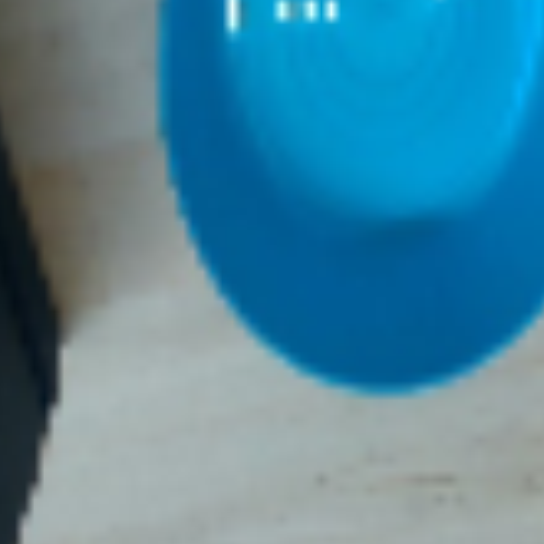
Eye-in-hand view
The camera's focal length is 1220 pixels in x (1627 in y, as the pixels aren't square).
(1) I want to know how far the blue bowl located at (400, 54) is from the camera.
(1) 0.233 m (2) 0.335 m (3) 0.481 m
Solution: (2)
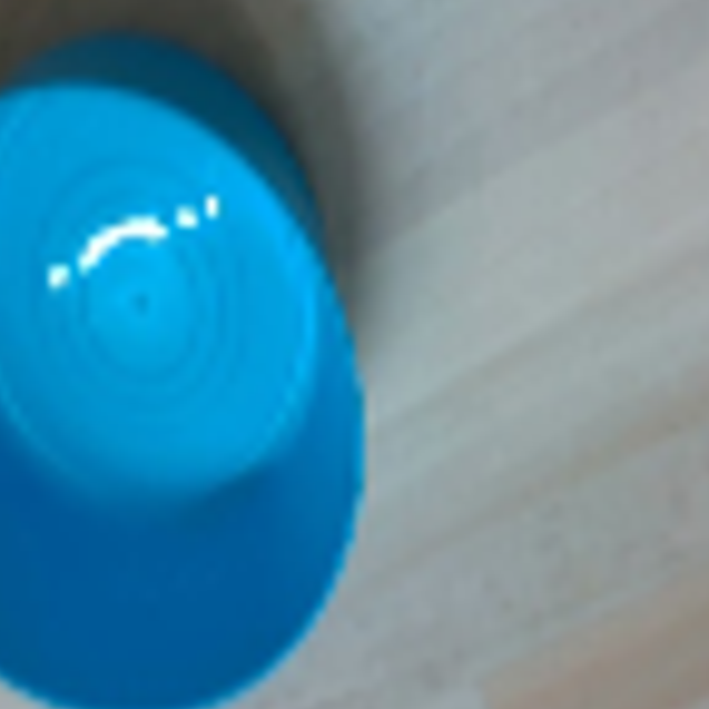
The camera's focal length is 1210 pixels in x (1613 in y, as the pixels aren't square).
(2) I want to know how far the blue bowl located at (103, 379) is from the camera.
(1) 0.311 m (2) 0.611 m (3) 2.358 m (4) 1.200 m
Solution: (1)
